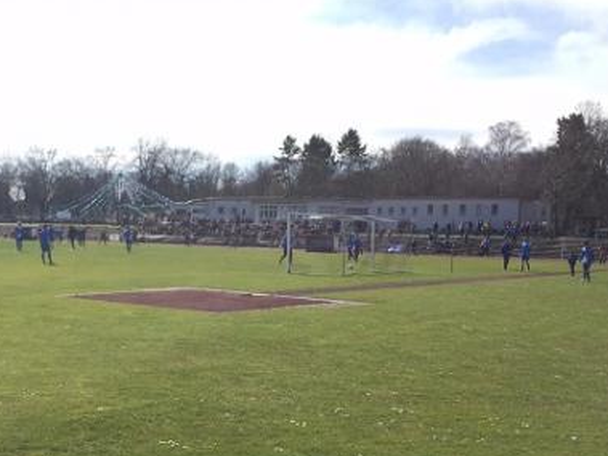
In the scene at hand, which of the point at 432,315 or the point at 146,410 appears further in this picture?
the point at 432,315

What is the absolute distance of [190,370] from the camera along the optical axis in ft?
33.7

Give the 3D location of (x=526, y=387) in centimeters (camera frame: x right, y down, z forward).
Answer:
(267, 192, 1006)

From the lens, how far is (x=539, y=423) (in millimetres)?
8271

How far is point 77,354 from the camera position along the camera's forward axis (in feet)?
36.8

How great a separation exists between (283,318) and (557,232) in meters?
61.2

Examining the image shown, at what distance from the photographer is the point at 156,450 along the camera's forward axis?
21.8ft

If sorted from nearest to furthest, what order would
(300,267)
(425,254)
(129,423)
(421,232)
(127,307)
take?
1. (129,423)
2. (127,307)
3. (300,267)
4. (425,254)
5. (421,232)

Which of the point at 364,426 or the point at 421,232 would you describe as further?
the point at 421,232

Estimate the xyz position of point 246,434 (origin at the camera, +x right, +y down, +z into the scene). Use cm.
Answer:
(-51, 184, 728)

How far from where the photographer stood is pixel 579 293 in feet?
87.3

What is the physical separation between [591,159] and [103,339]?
71.2 m

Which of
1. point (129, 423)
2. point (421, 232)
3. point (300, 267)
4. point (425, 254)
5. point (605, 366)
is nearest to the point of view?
point (129, 423)

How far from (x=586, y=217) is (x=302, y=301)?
64417 millimetres

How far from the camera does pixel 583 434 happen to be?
7.88m

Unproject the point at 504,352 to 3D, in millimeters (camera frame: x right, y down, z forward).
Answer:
(3062, 1912, 12849)

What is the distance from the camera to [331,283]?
2768cm

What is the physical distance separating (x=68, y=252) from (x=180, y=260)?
434 inches

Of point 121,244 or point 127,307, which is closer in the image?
point 127,307

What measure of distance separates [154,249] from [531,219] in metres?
37.8

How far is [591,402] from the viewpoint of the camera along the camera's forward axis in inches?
369

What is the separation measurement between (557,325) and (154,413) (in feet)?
36.8

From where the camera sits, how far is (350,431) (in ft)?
24.9
